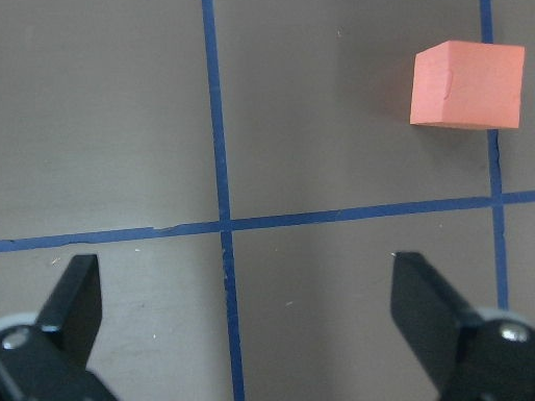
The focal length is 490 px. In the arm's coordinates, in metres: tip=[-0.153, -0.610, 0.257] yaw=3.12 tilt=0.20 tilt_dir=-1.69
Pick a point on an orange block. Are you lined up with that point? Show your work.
Orange block: pixel (466, 85)
Where the gripper would land: (224, 191)
Offset right in the image ≈ 0.181 m
Offset up in the image ≈ 0.083 m
Image right, in the arm's axes = (cos(yaw), sin(yaw)) = (cos(3.12), sin(3.12)) = (-1.000, 0.022)
Image up, in the arm's axes = (-sin(yaw), cos(yaw)) = (-0.022, -1.000)
Move = offset right * image right + offset up * image up = 0.181 * (-1.000, 0.022) + 0.083 * (-0.022, -1.000) = (-0.183, -0.079) m
Target = tip + move = (-0.153, -0.610) + (-0.183, -0.079) = (-0.336, -0.689) m
Distance to move = sqrt((-0.183)^2 + (-0.079)^2) = 0.199 m
Lined up (within 0.02 m)? 0.199 >= 0.02, so no
